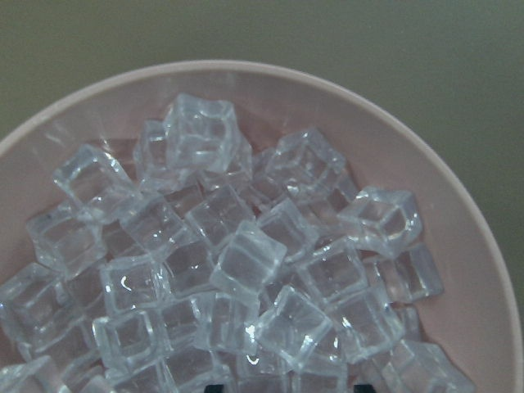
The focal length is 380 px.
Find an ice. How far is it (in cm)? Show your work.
Position in the image: (99, 187)
Opposite edges: (74, 154), (118, 217)
Size in pixels = √((118 − 74)² + (217 − 154)²) = 77 px
Actual size ≈ 3.1 cm
Depth = focal length × actual size / size in pixels = 380 × 3.1 / 77 = 15.3 cm
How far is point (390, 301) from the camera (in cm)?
16.8
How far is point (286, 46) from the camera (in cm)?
23.1
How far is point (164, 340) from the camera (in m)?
0.16
